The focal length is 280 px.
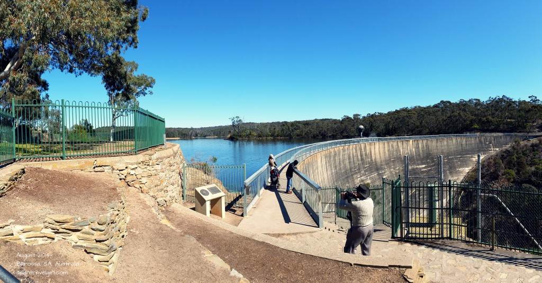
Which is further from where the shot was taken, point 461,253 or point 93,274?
point 461,253

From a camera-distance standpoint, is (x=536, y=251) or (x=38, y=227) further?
(x=536, y=251)

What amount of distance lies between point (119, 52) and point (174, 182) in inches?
362

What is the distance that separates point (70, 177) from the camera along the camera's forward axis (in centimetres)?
671

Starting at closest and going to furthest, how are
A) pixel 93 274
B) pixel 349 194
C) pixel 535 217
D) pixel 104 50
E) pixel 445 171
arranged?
1. pixel 93 274
2. pixel 349 194
3. pixel 535 217
4. pixel 104 50
5. pixel 445 171

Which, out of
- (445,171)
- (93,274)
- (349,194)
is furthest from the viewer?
(445,171)

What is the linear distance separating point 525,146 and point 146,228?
59.2m

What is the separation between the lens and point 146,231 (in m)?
6.07

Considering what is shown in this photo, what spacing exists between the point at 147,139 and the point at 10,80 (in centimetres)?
674

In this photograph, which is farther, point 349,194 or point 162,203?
point 162,203

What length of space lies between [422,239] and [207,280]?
5.66m

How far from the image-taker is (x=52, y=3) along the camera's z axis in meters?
9.84

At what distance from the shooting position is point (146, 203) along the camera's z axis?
24.3 feet

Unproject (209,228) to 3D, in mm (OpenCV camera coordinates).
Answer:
(-1533, 2151, 6969)

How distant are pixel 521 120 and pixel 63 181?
91.9m

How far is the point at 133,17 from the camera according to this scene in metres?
15.4

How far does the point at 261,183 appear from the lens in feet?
37.1

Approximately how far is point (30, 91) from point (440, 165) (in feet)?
56.8

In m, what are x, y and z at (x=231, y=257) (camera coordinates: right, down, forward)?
(-0.78, 2.25, 5.46)

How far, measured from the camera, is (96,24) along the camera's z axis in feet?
36.3

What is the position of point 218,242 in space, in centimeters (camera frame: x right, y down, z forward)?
(-114, 220, 611)

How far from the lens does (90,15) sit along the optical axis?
11.0 m

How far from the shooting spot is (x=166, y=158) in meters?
9.59
